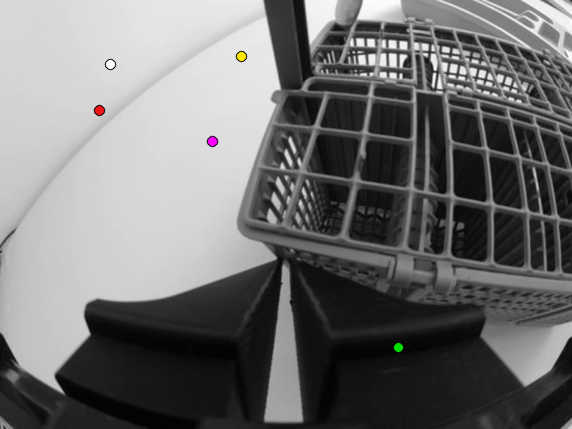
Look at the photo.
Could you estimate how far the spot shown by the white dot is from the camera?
33.3 cm
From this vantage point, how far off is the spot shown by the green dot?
3.8 cm
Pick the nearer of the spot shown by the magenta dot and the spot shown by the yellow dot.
The spot shown by the magenta dot
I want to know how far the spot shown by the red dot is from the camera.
37.3 cm
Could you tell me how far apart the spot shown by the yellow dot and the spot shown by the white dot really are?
23.2 cm
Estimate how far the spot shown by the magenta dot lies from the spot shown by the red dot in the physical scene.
28.7 cm
